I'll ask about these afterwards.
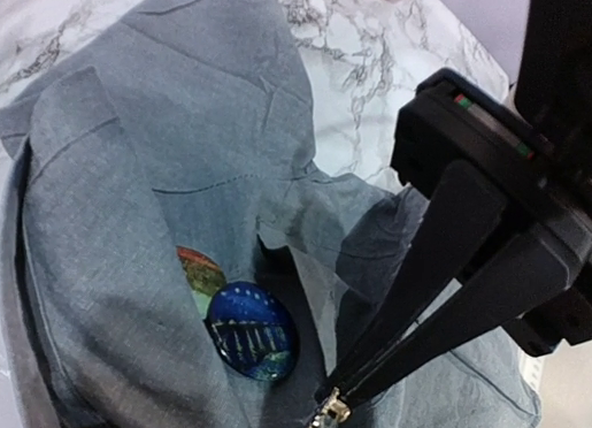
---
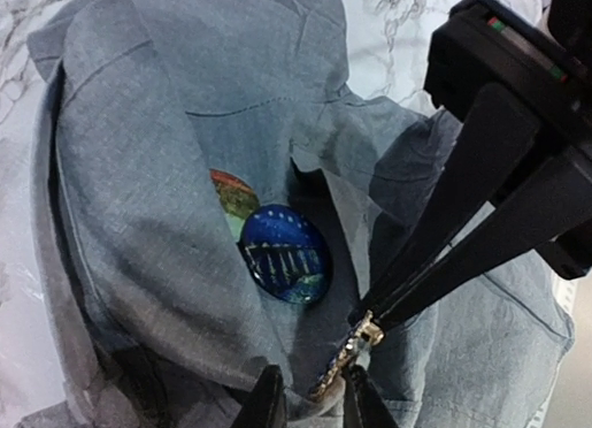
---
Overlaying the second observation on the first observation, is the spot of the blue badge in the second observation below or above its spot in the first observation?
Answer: Above
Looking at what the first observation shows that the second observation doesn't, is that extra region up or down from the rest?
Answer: Up
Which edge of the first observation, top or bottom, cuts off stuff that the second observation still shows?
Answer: Bottom
